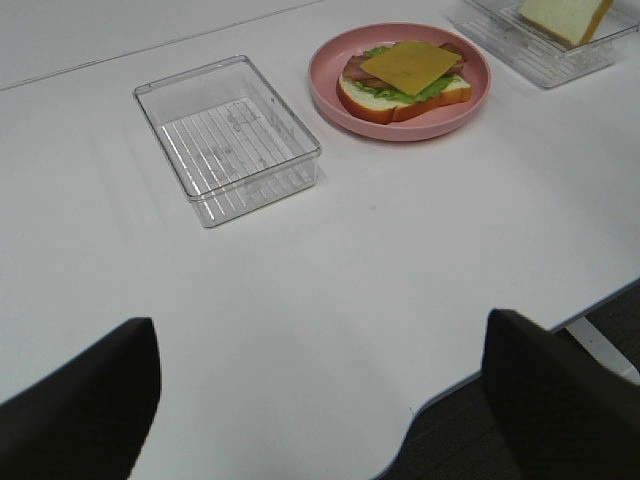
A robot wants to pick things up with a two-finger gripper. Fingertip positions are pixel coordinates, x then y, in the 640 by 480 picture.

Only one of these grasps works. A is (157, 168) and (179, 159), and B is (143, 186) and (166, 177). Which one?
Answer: A

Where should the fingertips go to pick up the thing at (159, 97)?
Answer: [[269, 137], [308, 123]]

